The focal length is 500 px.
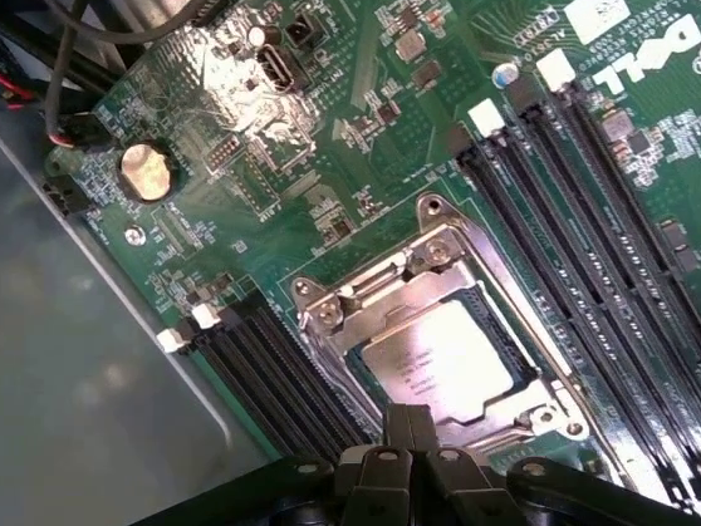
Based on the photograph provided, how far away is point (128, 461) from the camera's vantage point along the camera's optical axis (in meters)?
0.165

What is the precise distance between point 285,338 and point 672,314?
0.130 metres

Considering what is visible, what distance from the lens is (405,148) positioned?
15.7 centimetres

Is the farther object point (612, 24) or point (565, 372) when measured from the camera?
point (565, 372)

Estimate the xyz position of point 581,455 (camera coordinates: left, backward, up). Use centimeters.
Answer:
(-8.3, -17.3, -7.0)

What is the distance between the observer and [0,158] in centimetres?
18.4

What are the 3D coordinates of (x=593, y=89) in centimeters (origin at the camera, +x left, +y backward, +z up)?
(-6.8, -13.8, 4.9)

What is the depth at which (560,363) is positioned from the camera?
0.534 feet

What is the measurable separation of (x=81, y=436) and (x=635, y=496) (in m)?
0.154

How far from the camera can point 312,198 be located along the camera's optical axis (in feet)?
0.558

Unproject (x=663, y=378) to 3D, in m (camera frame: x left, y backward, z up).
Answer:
(-0.101, -0.154, -0.037)

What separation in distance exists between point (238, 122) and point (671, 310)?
0.496 ft

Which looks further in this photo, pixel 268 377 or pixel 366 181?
pixel 268 377

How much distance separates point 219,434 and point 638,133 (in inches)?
7.22

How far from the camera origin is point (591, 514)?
0.279 feet

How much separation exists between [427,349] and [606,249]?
0.212 ft

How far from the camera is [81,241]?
19.4cm

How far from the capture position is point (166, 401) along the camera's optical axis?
189 mm

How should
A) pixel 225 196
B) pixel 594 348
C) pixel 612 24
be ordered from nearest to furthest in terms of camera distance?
pixel 612 24, pixel 594 348, pixel 225 196

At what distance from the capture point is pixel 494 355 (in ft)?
0.533

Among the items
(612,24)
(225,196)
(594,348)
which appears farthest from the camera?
(225,196)

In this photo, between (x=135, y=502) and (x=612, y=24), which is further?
(x=135, y=502)

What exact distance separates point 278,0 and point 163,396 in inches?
5.70
